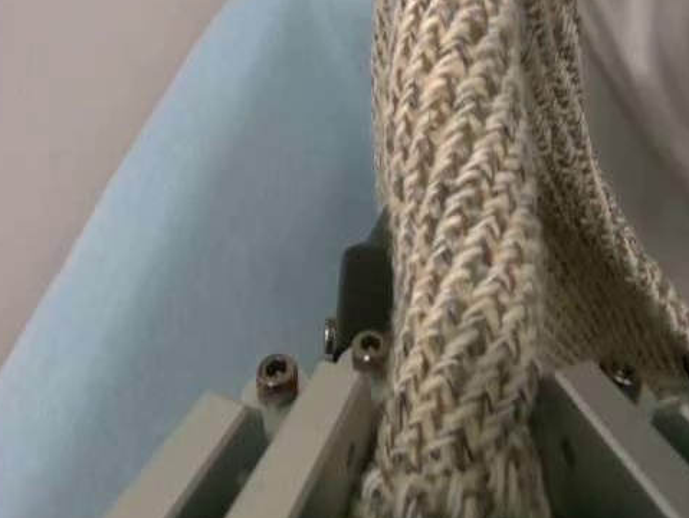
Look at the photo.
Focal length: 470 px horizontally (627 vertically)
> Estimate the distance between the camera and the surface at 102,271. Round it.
Roughly 16 in
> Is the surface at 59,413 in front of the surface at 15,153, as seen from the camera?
Yes
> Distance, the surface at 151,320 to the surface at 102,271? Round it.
Roughly 2 in
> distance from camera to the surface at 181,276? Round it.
Roughly 16 in
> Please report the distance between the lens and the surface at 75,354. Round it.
Roughly 15 in
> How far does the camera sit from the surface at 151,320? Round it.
Roughly 16 in
